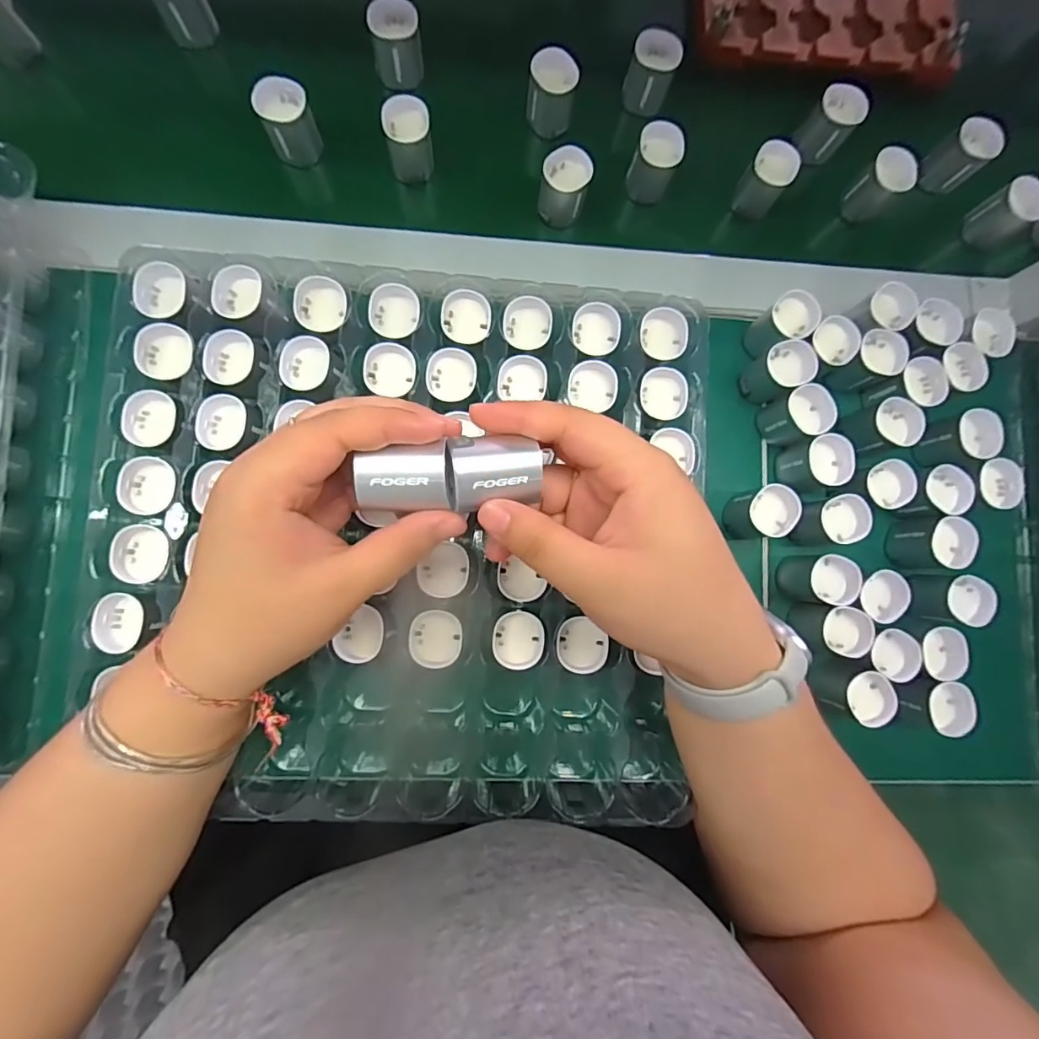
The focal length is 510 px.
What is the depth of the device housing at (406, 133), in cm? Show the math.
Edges: (403, 93), (411, 184)
Actual span ≈ 5.9 cm
Apparent span = √((411 − 403)² + (184 − 93)²) = 91 px
Depth = focal length × actual span / apparent span = 510 × 5.9 / 91 = 33.1 cm
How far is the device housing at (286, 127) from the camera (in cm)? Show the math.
Edges: (266, 75), (314, 165)
Actual span ≈ 6.4 cm
Apparent span = √((314 − 266)² + (165 − 75)²) = 102 px
Depth = focal length × actual span / apparent span = 510 × 6.4 / 102 = 32.0 cm
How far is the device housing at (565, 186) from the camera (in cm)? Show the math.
Edges: (576, 145), (549, 226)
Actual span ≈ 5.5 cm
Apparent span = √((576 − 549)² + (226 − 145)²) = 85 px
Depth = focal length × actual span / apparent span = 510 × 5.5 / 85 = 33.0 cm
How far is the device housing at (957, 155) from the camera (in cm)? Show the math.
Edges: (925, 192), (998, 122)
Actual span ≈ 7.1 cm
Apparent span = √((998 − 925)² + (192 − 122)²) = 101 px
Depth = focal length × actual span / apparent span = 510 × 7.1 / 101 = 35.9 cm
